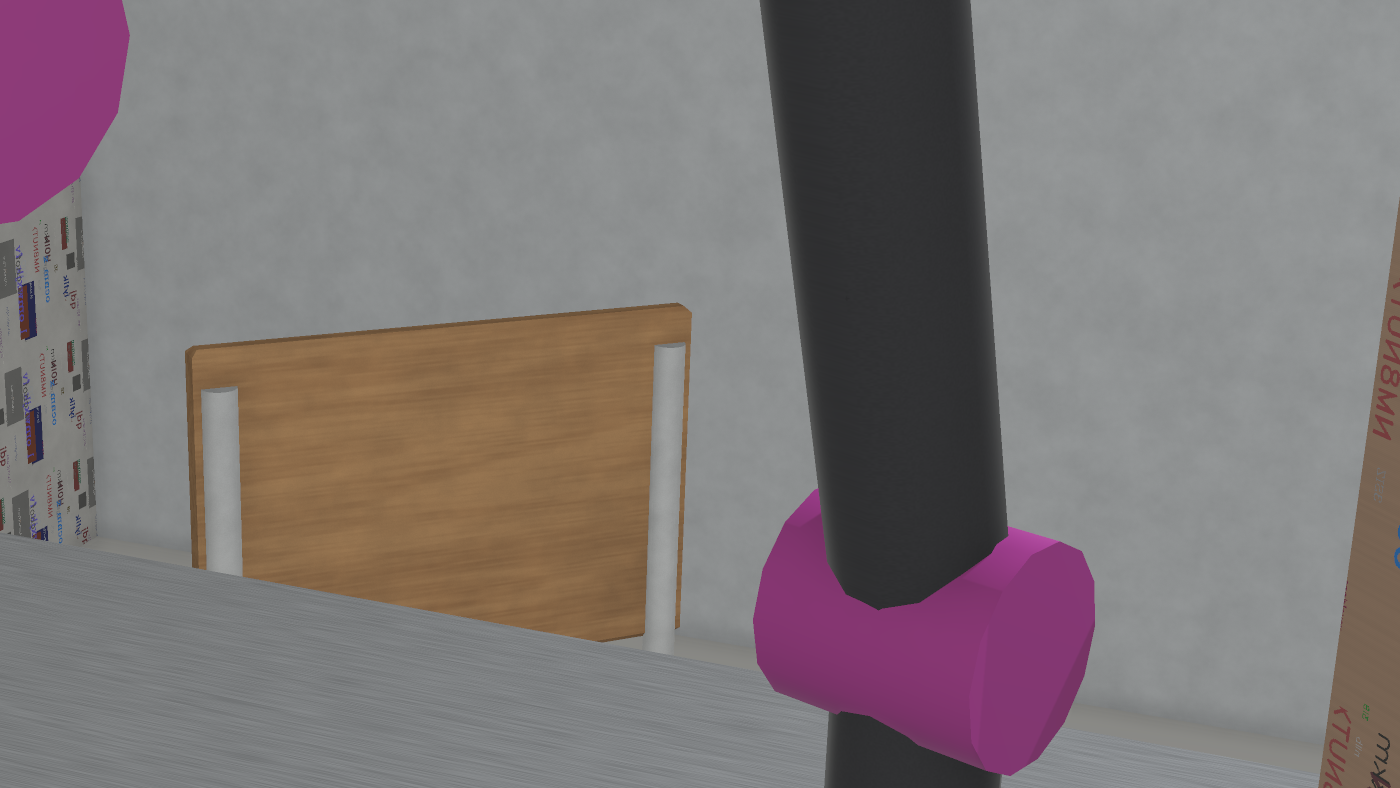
Q: what is distance of the point at <626, 122> to the camera
Answer in metres.
A: 3.04 m
Q: what is distance of the point at <863, 219> to the camera
Answer in metres.
A: 0.47 m
Q: what is distance of the point at <1323, 702> to the camera
Answer in metres.
A: 2.94 m
